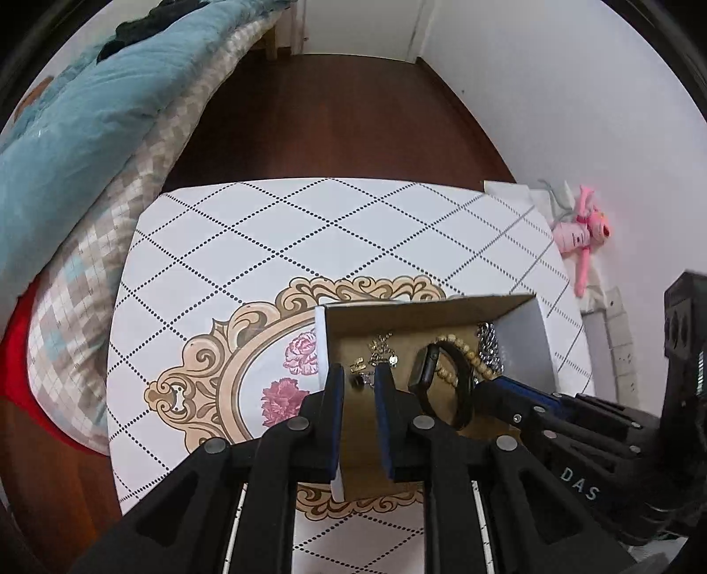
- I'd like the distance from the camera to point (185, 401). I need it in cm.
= 18.5
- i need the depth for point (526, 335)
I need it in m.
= 0.199
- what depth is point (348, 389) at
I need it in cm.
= 21.1
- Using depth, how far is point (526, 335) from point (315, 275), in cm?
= 19.6
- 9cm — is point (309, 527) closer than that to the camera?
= no
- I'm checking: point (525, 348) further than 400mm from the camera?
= no
